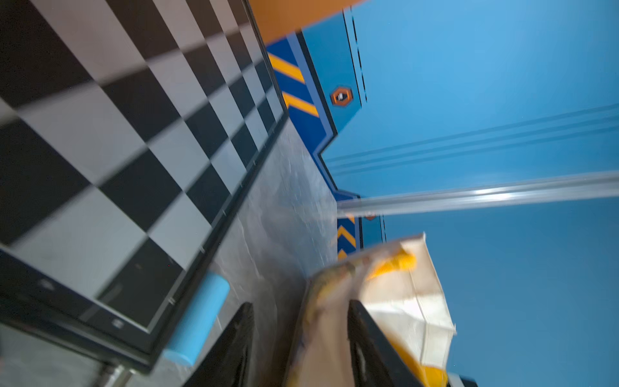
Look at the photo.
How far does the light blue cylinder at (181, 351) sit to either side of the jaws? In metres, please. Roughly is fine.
0.08 metres to the left.
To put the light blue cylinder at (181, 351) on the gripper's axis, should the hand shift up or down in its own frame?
Down.
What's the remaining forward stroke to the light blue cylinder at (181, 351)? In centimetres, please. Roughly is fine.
2 centimetres.
